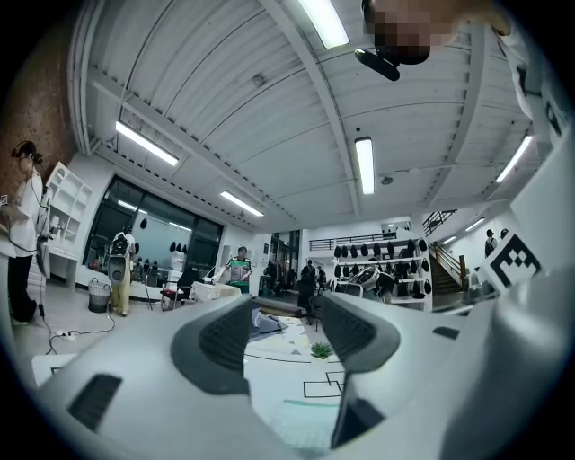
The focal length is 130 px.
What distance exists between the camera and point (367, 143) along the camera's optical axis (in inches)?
49.84

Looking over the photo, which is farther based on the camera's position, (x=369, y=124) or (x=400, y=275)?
(x=400, y=275)

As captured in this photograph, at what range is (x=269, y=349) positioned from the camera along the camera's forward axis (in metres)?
0.597

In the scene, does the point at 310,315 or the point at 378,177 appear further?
the point at 310,315

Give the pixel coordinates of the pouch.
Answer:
[306, 422]

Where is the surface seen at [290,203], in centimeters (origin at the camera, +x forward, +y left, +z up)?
(337.6, -6.5, 65.7)

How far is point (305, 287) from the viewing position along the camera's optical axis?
3144 millimetres

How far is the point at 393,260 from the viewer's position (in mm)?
2309

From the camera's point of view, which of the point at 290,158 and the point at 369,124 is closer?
the point at 369,124

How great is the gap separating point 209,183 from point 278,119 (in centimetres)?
217.4

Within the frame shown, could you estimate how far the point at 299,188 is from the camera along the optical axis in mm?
2757

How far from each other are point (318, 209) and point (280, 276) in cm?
306.1

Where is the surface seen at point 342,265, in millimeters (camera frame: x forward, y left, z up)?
(2735, -1168, -772)

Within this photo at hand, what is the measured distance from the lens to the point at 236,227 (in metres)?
4.490

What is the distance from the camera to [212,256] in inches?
154.86

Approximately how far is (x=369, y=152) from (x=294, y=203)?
7.144 ft

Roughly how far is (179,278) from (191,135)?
2928 millimetres

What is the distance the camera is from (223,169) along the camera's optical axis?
84.67 inches
